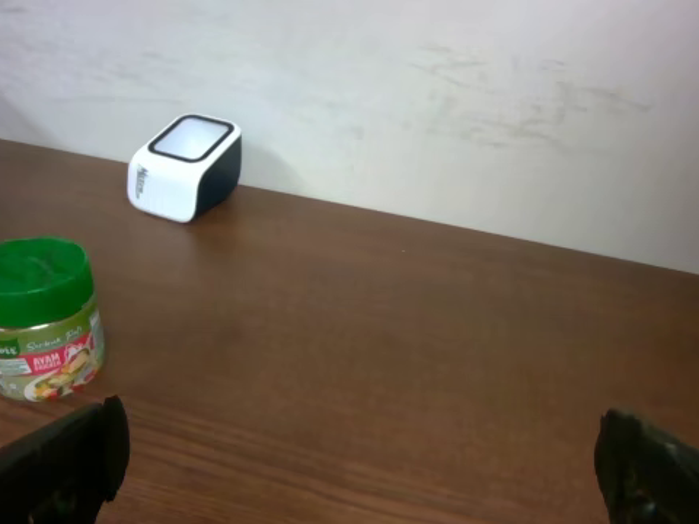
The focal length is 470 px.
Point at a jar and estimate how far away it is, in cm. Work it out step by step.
Location: (25, 277)
Edges: (15, 241), (54, 397)
Size in the image = sqrt((54 - 15)^2 + (397 - 241)^2) = 161 px
Actual size ≈ 10.0 cm
Distance = focal length * actual size / size in the image = 470 * 10.0 / 161 = 29.2 cm
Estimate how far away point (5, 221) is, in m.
0.477
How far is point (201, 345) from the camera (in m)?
0.361
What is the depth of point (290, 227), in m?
0.557
